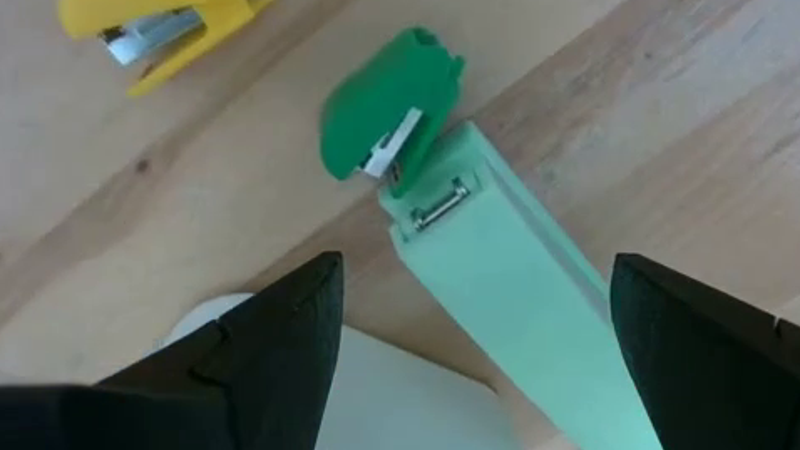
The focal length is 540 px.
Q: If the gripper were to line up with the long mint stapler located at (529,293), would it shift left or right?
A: Easy: right.
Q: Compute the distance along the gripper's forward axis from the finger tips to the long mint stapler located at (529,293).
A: 0.5 in in the pointing direction.
